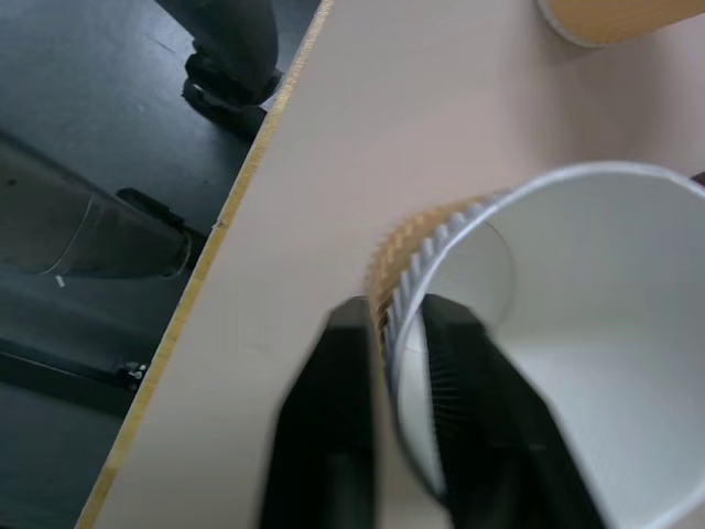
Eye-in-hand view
So how far away from us is the surface at x=598, y=357 in this picture? 12.3 centimetres
Compared with the surface at x=611, y=141, is the surface at x=213, y=139 closer to the camera? True or false? false
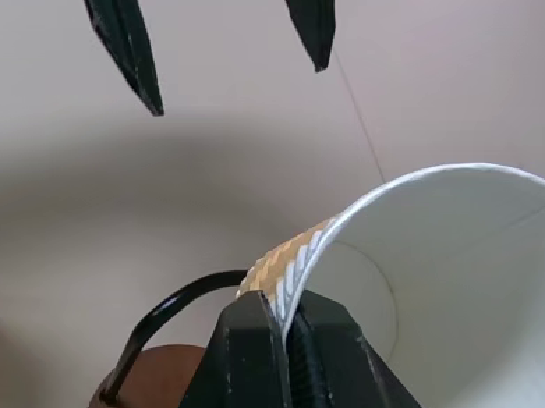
So how far away from us is the surface at x=81, y=198 in this picture? 32.9 centimetres
Compared with the surface at x=74, y=340, is the surface at x=181, y=295 closer to the camera? True or false? true
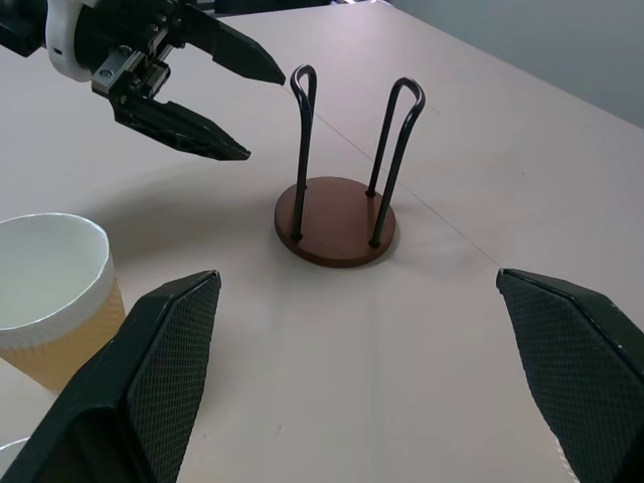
So how far away from us is the surface at x=158, y=300 in this picture? 7.5 centimetres
Compared with the surface at x=303, y=334, is the surface at x=525, y=278 closer to the camera? True or false? true
